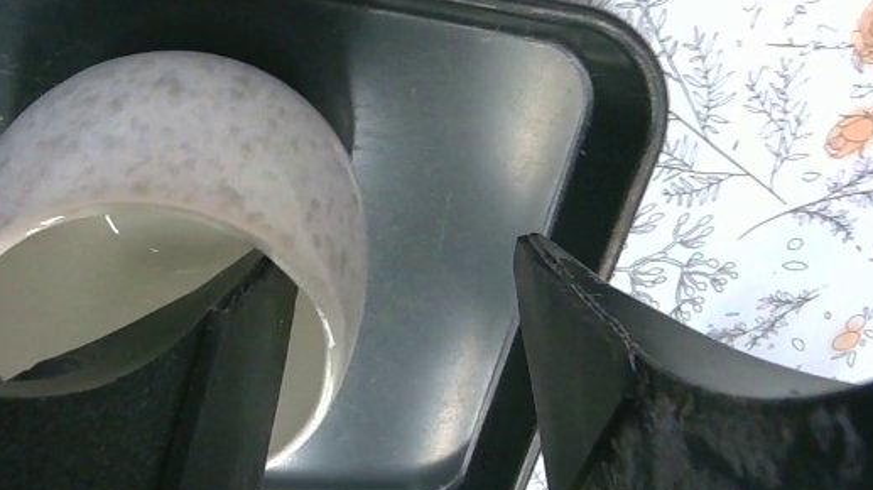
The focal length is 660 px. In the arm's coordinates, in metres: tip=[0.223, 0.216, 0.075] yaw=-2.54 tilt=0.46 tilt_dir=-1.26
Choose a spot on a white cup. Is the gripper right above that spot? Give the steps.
White cup: pixel (164, 164)
Where the gripper would land: (378, 137)
Gap right in the picture ≈ -0.047 m
Gap up in the picture ≈ 0.027 m, after correcting for the viewing angle (in raw pixels, the point is below the landing spot)
Picture right, in the arm's axes = (cos(yaw), sin(yaw)) = (cos(-2.54), sin(-2.54)) = (-0.824, -0.566)
Picture up, in the arm's axes = (-sin(yaw), cos(yaw)) = (0.566, -0.824)
Move = gap right × picture right + gap up × picture up = -0.047 × (-0.824, -0.566) + 0.027 × (0.566, -0.824) = (0.054, 0.004) m
New position = tip + move = (0.223, 0.216) + (0.054, 0.004) = (0.277, 0.220) m
Distance to move = √(0.054² + 0.004²) = 0.054 m
Lined up (within 0.02 m)? 0.054 ≥ 0.02, so no
